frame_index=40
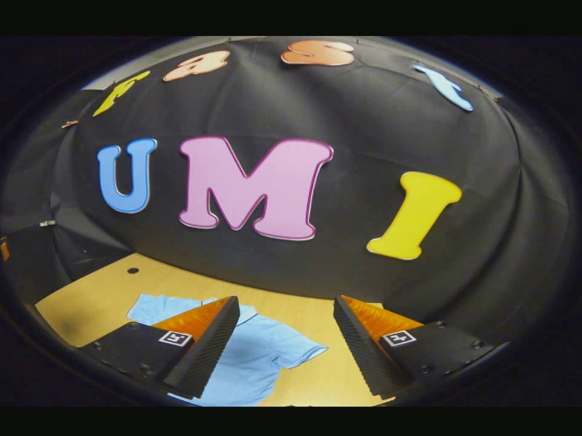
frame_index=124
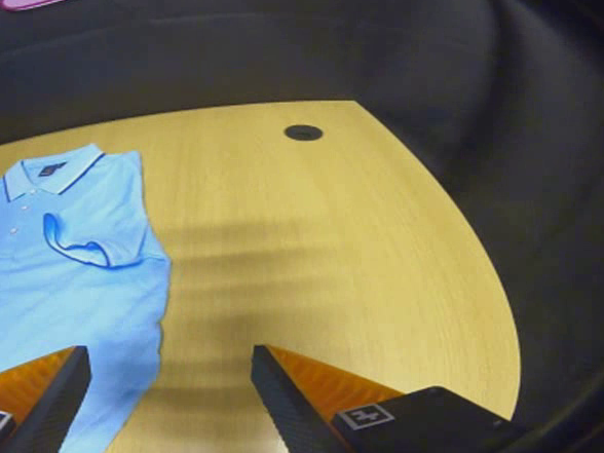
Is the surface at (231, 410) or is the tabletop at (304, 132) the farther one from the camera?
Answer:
the tabletop at (304, 132)
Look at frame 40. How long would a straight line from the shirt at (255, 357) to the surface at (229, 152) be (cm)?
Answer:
approx. 59.0 centimeters
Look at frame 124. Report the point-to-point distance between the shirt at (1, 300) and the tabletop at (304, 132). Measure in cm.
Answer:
approx. 50.1 centimeters
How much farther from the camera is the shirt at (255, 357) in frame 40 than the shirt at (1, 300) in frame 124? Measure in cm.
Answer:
15.4 centimeters
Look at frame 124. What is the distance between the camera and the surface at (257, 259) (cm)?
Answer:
approx. 32.5 centimeters
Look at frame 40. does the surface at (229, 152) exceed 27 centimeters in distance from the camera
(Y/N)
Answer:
Y
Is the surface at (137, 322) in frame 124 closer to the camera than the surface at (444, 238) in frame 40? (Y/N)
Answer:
Y
